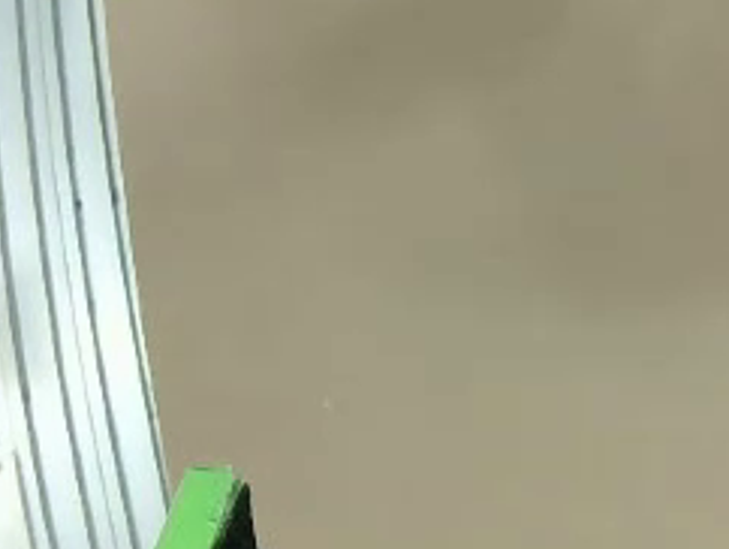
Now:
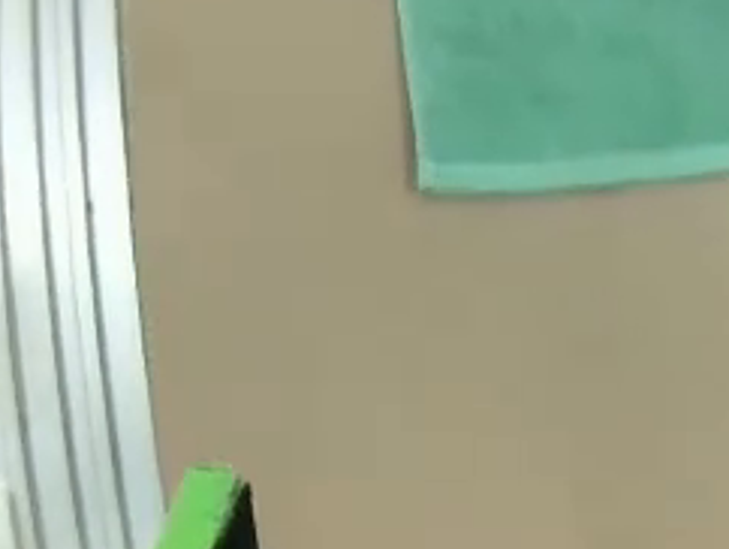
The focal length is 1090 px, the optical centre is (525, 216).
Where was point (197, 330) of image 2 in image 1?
[176, 257]
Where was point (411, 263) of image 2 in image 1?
[355, 192]
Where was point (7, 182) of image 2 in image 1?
[4, 187]
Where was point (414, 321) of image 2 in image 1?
[361, 239]
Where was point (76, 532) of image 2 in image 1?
[75, 490]
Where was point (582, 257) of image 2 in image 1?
[501, 180]
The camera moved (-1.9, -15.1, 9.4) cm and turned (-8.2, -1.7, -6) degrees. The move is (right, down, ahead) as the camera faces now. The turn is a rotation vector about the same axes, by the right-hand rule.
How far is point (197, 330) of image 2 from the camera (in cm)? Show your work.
In image 1: (176, 257)
Lens distortion: too large to triangulate
Depth ~ 56.4 cm
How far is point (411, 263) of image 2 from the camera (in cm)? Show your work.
In image 1: (355, 192)
Lens distortion: small
Without the rotation = (355, 192) rotated by (8.2, 1.7, 6) degrees = (397, 19)
Shift in y = 19 - 263 = -244 px
Pixels from centre = 19 - 216 = -197 px
Depth = (focal length * move down - pixels from centre * move ahead) / shift = (1090 * (-15.1) - (-197) * 9.4) / (-244) = (-16459 - (-1851.8)) / (-244) = -14607.2 / (-244) = 59.9 cm
